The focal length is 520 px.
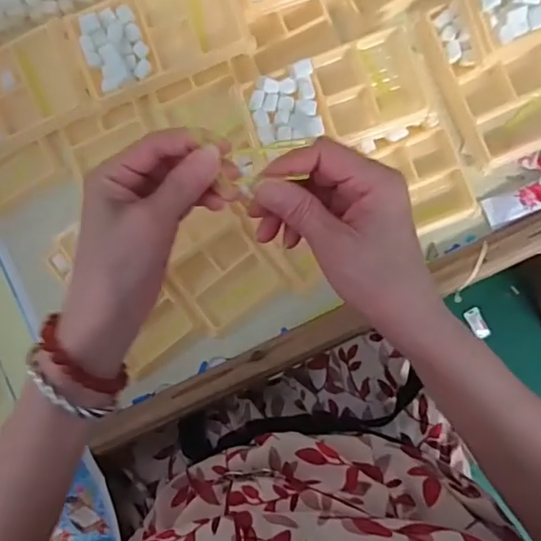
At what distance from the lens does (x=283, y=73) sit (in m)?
0.42

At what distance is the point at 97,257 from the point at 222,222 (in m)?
0.17

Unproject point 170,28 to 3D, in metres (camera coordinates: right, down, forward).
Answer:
(-0.081, -0.190, 0.414)

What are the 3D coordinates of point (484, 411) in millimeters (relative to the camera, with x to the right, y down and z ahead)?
(119, 81, 318)

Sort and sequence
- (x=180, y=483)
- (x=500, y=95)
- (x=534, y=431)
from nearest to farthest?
(x=534, y=431)
(x=180, y=483)
(x=500, y=95)

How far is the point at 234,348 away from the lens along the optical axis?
45.2 centimetres

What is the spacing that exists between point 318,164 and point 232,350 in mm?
211

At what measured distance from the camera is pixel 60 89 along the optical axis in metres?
0.41

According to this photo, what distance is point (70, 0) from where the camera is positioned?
425mm

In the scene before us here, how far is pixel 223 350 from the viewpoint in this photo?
1.482ft

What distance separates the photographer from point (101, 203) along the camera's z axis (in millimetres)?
276

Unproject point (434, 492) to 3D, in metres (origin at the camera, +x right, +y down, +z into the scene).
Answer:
(0.111, 0.155, 0.381)

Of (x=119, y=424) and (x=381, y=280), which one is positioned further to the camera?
(x=119, y=424)

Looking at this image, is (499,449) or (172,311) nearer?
(499,449)

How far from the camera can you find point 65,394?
0.28 m

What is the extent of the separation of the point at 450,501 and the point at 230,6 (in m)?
0.39

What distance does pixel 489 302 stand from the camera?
1099 mm

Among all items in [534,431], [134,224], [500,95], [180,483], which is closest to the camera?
[134,224]

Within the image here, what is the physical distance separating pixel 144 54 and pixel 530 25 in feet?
0.93

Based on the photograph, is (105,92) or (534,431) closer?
(534,431)

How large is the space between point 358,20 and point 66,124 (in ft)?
0.81

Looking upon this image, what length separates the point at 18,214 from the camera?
1.430 ft

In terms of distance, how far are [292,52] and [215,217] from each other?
146 millimetres
